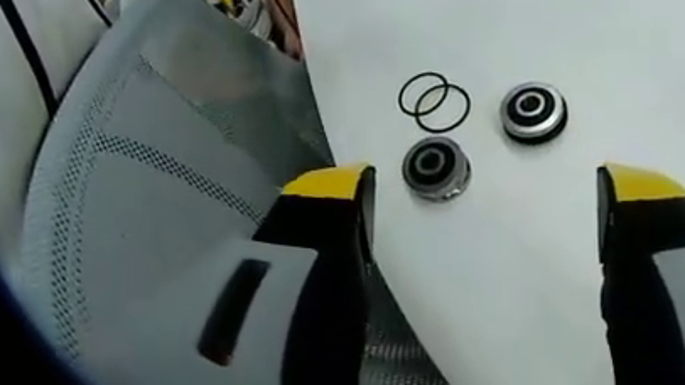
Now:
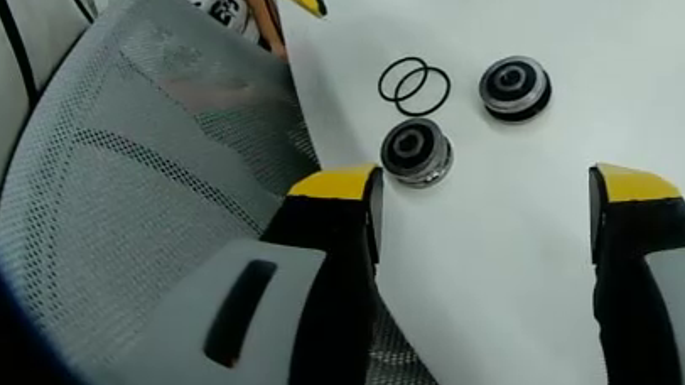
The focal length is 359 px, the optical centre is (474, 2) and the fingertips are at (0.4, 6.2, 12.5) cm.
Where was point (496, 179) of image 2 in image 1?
[513, 199]
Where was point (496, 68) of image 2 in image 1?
[516, 93]
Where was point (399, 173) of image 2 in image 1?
[419, 188]
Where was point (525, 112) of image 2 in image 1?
[543, 137]
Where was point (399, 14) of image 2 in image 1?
[416, 23]
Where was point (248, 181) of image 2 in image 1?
[269, 188]
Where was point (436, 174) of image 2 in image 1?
[455, 191]
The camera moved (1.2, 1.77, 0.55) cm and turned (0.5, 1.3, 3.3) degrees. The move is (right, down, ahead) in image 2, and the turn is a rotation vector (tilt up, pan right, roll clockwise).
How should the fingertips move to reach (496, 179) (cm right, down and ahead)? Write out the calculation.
In image 1: (513, 199)
Lens distortion: too large to triangulate
Depth by eye ≈ 18.1 cm
Right of the camera ≈ 1.3 cm
Down from the camera ≈ 9.8 cm
Offset = (right, down, depth) - fingertips = (1.3, 9.8, 18.1) - (0.4, 6.2, 12.5) = (0.9, 3.6, 5.6) cm
Between the fingers? no
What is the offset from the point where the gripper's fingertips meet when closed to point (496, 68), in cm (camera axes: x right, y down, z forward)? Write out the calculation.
In image 1: (516, 93)
Lens distortion: small
With the camera's turn undone = (516, 93) rotated by (-0.5, -1.3, -3.3) degrees = (513, 94)
Shift in y = 94 - 68 = 26 px
Pixels from centre = 94 - 2 = 92 px
Depth = (focal length · move down - pixels from centre · move ahead) / shift = (359 · 1.77 - 92 · 0.55) / 26 = (635.43 - 50.6) / 26 = 584.83 / 26 = 22.5 cm
Right of the camera = (x - centre x) · depth / focal length = (496 - 474) · 22.5 / 359 = 1.4 cm
Down from the camera = (y - centre y) · depth / focal length = (68 - 2) · 22.5 / 359 = 4.1 cm
Offset = (right, down, depth) - fingertips = (1.4, 4.1, 22.5) - (0.4, 6.2, 12.5) = (1.0, -2.1, 10.0) cm
Between the fingers? no
